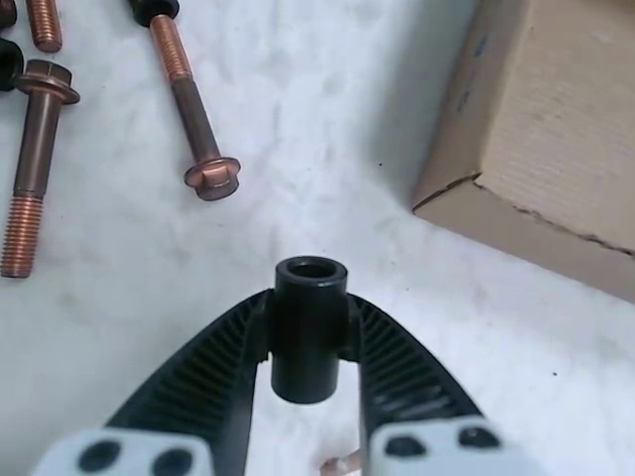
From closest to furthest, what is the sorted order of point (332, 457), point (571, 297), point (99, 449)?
point (99, 449), point (332, 457), point (571, 297)

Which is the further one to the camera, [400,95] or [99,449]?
[400,95]

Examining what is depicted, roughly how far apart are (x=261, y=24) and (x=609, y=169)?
16.1cm

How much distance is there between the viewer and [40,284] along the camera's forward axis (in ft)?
0.514

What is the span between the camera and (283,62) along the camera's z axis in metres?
0.183

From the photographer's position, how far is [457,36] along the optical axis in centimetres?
19.7

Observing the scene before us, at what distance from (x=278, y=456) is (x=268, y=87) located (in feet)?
0.457

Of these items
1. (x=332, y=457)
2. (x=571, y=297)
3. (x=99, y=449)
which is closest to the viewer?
(x=99, y=449)

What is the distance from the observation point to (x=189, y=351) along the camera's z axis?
101 mm

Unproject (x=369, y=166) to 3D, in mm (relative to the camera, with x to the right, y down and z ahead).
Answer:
(17, -29, 181)

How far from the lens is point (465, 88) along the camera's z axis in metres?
0.166

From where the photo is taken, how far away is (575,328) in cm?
18.1

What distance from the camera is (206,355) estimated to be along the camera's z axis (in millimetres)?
100

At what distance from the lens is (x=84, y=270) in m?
0.159

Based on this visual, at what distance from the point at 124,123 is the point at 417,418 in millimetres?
150

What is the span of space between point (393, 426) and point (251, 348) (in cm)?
4.3

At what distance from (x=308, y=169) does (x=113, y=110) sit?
0.252 ft

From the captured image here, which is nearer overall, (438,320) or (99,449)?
(99,449)

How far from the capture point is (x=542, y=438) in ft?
0.562

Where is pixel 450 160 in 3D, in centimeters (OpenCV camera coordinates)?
(4.1, -2.6, 15.0)

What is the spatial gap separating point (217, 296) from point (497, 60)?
12.4 cm

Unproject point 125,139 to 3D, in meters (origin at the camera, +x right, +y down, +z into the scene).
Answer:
(-0.076, -0.037, 0.169)
